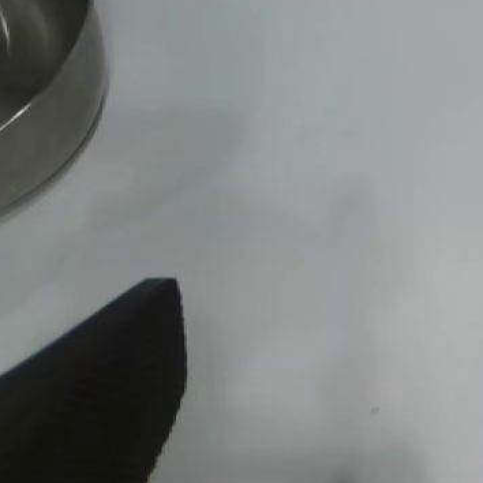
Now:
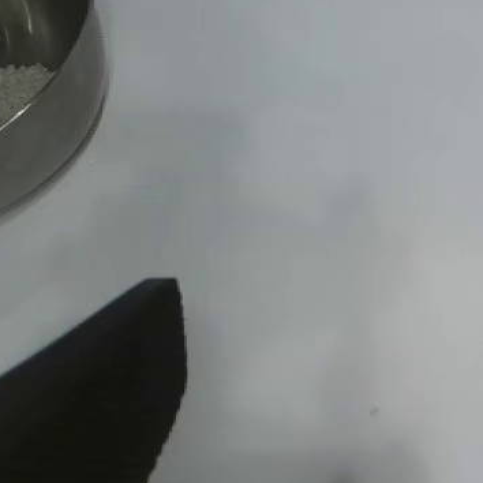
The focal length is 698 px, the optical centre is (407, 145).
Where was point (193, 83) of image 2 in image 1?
[192, 84]
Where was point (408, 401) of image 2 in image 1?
[408, 402]
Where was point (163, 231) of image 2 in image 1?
[162, 231]
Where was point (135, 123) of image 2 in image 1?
[135, 123]
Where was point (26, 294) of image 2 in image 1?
[25, 294]
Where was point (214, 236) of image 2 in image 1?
[214, 237]
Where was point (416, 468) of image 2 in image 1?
[416, 469]
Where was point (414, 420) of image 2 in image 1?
[414, 421]
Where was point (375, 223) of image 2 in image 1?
[375, 223]
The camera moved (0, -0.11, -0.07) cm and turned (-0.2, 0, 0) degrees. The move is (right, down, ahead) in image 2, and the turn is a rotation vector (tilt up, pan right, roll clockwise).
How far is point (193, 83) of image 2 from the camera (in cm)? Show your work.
Same point in image 1: (192, 84)
Lens distortion: small
Corrected for the turn = (192, 84) rotated by (0.2, 0, 0) degrees = (192, 82)
Shift in x = 192 − 193 = -1 px, too small to triangulate
Estimated depth ≈ 44.0 cm
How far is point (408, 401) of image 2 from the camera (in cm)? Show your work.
Same point in image 1: (408, 402)
Lens distortion: small
Corrected for the turn = (408, 402) rotated by (0.2, 0, 0) degrees = (408, 399)
Shift in y = 399 − 401 = -2 px, too small to triangulate
Estimated depth ≈ 31.3 cm
